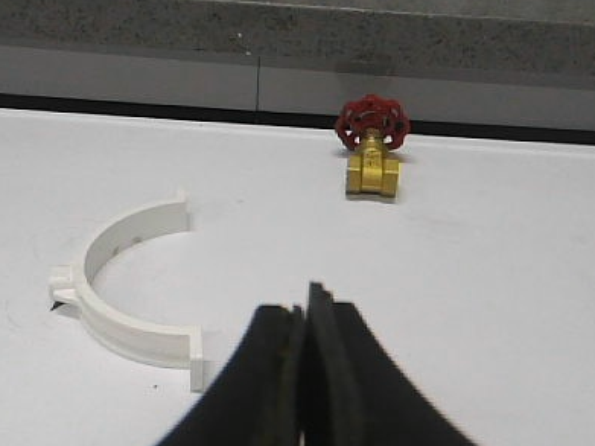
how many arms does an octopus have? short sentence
An octopus has eight arms.

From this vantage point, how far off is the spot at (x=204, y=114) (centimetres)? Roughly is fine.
Roughly 59 cm.

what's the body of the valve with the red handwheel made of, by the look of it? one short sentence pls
It looks like it's made of brass.

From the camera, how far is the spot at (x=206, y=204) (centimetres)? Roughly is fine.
Roughly 48 cm.

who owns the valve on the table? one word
Unknown

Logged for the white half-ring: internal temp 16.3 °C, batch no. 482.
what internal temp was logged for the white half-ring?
16.3 °C

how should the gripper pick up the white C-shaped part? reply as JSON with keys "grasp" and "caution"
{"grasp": "close the fingers across the thickness of the curved band, near the middle of the arc", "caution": "use light force so the open ends don't get bent"}

